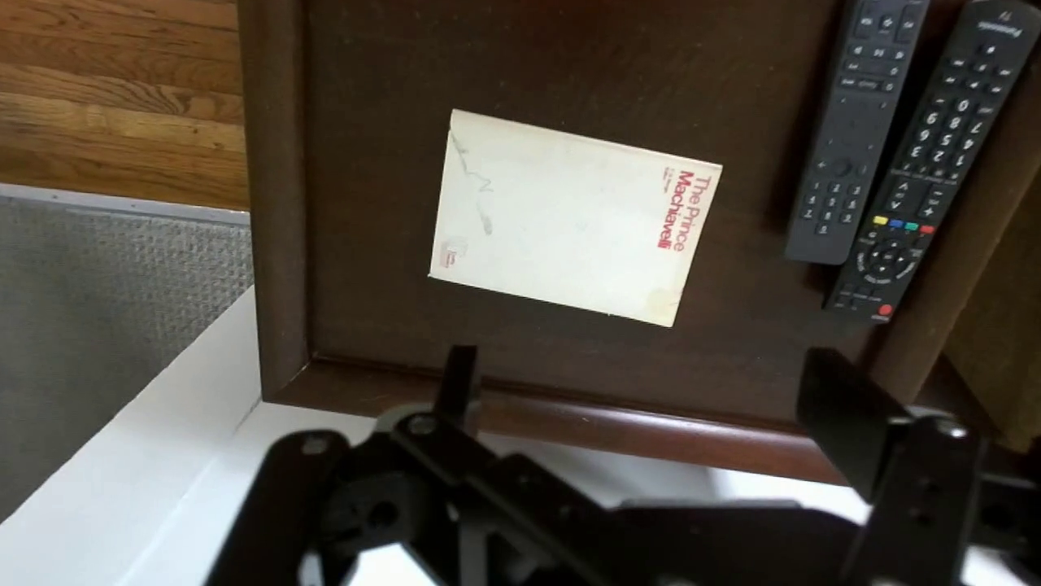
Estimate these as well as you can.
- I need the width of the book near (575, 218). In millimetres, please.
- 128 millimetres
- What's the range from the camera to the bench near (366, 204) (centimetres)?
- 43.6 centimetres
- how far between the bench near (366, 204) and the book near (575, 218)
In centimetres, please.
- 15.3 centimetres
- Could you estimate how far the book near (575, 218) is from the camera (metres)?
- 0.432 metres
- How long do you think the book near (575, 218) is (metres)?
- 0.190 metres
